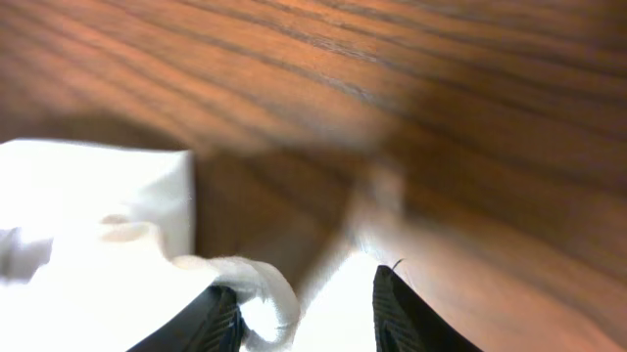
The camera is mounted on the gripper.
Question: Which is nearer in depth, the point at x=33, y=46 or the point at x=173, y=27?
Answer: The point at x=173, y=27

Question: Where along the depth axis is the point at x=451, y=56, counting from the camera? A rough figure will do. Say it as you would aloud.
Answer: Ten centimetres

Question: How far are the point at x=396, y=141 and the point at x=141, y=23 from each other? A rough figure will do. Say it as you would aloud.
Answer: Twelve centimetres

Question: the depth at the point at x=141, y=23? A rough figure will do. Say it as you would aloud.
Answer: Fourteen centimetres

